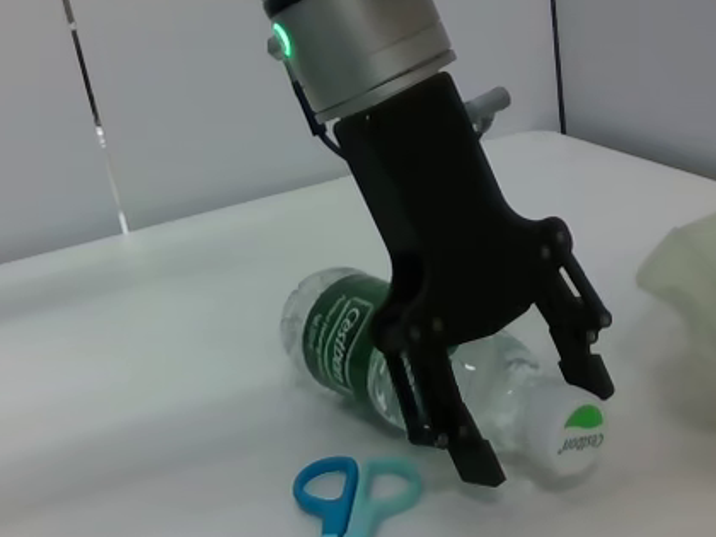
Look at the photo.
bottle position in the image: (345, 340)
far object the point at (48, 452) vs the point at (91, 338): the point at (91, 338)
